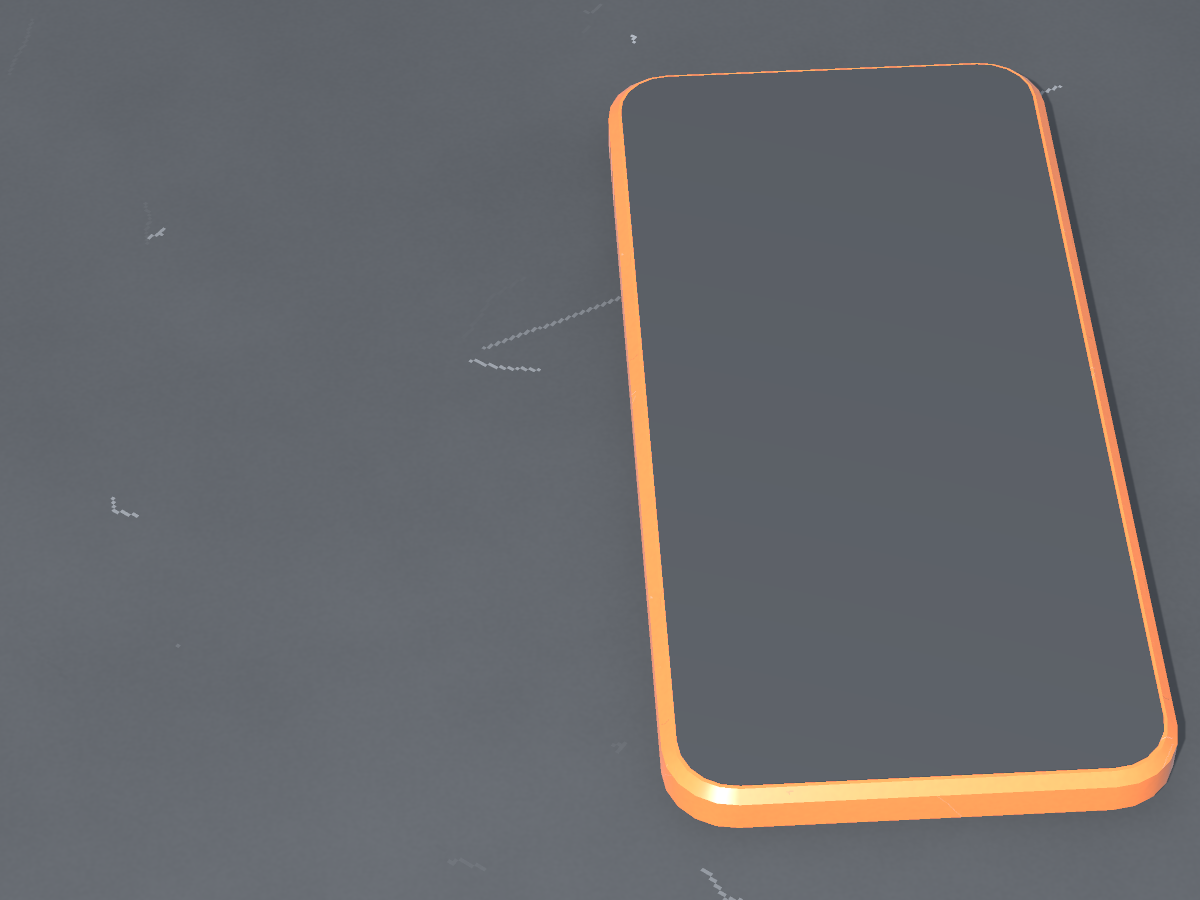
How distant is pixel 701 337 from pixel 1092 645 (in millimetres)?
77

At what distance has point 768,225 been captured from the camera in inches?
19.71

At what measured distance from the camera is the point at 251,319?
49.9 centimetres

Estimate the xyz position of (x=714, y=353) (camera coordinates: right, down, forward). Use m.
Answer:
(0.017, -0.014, 0.483)

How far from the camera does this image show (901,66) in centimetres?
52.5

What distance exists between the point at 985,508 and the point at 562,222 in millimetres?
89

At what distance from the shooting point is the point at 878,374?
1.575ft

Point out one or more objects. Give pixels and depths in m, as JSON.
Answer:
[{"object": "phone", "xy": [875, 455], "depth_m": 0.470}]

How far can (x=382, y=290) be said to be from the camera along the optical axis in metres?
0.50

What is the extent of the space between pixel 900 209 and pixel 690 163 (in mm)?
33

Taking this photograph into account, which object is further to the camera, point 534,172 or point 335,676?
point 534,172

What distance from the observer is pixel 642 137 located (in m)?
0.51

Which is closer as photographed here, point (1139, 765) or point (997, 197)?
point (1139, 765)

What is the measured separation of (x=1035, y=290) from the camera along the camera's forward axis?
0.49 metres

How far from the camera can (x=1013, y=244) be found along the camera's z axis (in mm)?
498

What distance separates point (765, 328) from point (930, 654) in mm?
64

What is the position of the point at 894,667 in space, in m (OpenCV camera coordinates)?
(0.039, 0.029, 0.444)

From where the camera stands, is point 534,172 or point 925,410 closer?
point 925,410
